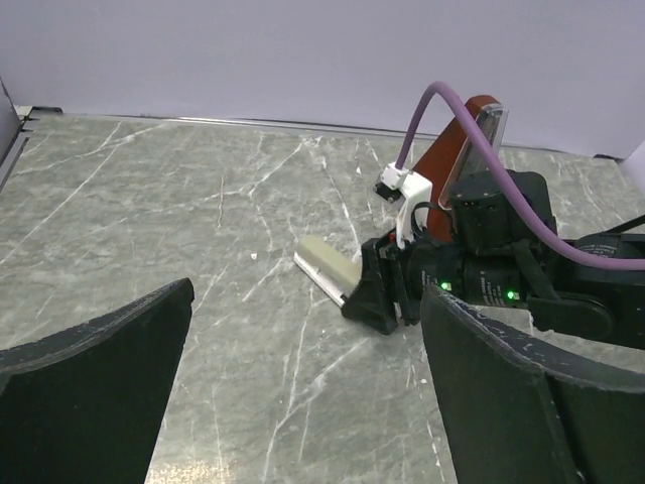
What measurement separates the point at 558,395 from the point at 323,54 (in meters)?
0.668

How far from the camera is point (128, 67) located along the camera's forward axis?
0.610 meters

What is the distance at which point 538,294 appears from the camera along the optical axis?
0.298 meters

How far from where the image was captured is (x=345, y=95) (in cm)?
70.4

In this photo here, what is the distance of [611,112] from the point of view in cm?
79.2

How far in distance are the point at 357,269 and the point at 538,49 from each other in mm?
535

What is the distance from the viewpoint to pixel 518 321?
53.0 cm

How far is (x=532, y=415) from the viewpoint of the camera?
7.1 centimetres

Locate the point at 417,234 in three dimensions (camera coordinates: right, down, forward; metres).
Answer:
(0.096, -0.010, 0.395)

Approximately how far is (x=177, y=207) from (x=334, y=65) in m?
0.349

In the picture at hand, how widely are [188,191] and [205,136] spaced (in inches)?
5.14

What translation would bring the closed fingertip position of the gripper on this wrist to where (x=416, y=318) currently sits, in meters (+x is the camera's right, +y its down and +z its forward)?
(0.103, 0.057, 0.250)

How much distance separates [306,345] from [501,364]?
1.263ft

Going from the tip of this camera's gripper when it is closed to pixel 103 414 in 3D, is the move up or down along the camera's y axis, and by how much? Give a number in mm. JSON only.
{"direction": "down", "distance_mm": 21}

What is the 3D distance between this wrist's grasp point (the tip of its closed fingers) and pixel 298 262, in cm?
37.1

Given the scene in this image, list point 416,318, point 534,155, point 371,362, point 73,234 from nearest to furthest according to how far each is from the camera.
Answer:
point 416,318 < point 371,362 < point 73,234 < point 534,155

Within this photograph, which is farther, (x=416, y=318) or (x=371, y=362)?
(x=371, y=362)

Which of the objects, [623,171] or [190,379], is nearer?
[190,379]

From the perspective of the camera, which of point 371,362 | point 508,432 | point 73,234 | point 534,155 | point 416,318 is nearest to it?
point 508,432

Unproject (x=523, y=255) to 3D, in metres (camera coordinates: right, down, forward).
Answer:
(0.154, 0.008, 0.298)

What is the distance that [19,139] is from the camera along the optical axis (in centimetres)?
58.3

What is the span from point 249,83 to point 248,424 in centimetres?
52.7

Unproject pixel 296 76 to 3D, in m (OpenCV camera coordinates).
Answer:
(-0.041, -0.284, 0.663)

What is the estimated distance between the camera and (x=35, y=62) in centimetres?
58.4

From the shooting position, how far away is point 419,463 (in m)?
0.396

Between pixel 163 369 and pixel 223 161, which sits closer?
pixel 163 369

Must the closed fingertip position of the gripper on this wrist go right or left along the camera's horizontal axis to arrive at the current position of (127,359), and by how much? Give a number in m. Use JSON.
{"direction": "left", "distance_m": 0.044}
